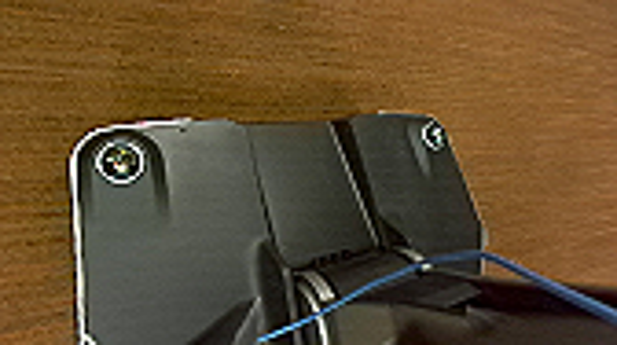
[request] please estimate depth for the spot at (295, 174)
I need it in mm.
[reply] 561 mm
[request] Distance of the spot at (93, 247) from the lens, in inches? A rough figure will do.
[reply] 15 in
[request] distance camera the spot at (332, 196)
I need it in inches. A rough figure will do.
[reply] 22 in
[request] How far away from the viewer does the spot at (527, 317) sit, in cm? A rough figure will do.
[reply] 22 cm
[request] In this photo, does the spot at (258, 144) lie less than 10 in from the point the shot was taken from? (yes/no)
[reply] No
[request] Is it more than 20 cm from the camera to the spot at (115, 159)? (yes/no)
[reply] Yes
